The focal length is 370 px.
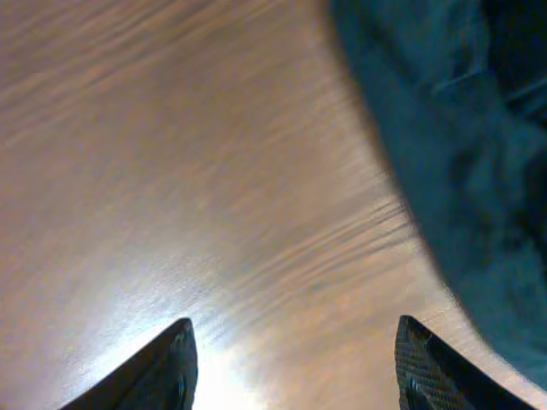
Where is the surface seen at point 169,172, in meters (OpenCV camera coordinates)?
(-0.058, -0.018, 0.213)

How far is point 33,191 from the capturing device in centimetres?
21.2

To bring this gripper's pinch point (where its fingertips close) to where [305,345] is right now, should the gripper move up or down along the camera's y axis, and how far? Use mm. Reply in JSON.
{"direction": "down", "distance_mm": 68}

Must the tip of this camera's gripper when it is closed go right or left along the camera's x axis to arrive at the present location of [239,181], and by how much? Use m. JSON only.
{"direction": "left", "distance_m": 0.025}

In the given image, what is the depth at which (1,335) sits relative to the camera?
0.24m

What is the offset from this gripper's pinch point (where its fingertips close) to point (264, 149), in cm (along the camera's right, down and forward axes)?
(-1.0, -6.5, 11.7)

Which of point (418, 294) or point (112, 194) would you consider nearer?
point (112, 194)

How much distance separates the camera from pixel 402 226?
9.29 inches

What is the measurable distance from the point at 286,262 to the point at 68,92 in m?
0.15

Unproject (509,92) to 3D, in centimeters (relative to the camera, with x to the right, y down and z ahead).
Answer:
(13.8, -6.5, 20.5)

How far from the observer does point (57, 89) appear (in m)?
0.20

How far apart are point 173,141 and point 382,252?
0.483ft

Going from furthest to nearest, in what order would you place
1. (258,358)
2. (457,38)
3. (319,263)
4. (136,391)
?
(258,358) → (319,263) → (457,38) → (136,391)

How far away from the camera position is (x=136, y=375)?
0.07m

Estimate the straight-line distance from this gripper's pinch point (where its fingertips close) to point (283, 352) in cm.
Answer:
18.5

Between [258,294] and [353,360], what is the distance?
95 millimetres

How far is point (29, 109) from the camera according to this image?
0.647ft

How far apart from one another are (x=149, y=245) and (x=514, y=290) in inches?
9.99

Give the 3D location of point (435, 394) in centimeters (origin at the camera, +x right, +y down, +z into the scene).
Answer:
(3.1, 3.6, 6.8)

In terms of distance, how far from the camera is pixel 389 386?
28.6 cm

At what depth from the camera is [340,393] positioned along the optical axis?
0.28 meters

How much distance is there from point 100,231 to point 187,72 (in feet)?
0.35

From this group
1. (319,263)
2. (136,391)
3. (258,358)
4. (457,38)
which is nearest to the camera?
(136,391)

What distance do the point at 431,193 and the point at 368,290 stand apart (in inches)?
3.11

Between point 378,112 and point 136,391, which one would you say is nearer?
point 136,391

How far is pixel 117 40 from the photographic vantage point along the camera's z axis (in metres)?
0.19

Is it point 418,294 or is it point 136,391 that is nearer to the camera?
point 136,391
